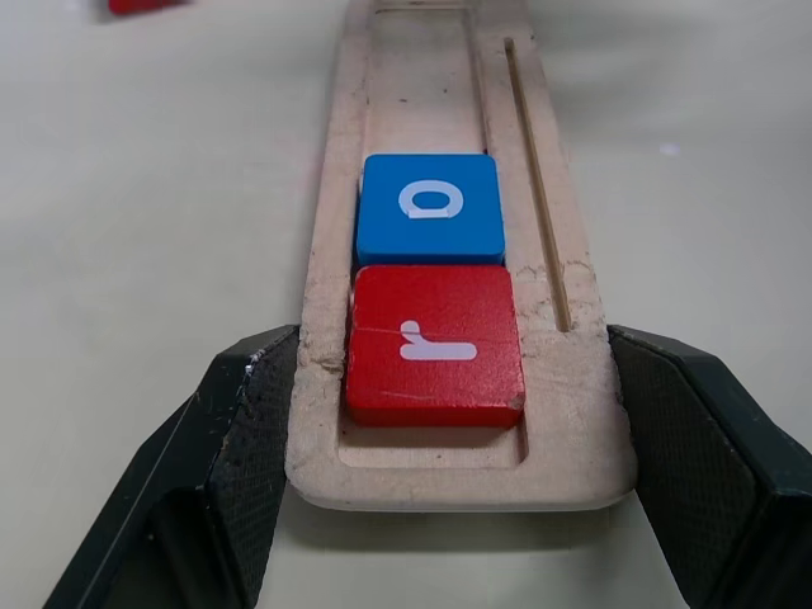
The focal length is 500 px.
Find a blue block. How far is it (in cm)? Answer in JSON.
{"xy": [429, 209], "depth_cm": 10.6}
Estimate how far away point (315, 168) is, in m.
0.129
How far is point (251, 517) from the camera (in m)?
0.071
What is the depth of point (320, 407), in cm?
8.7
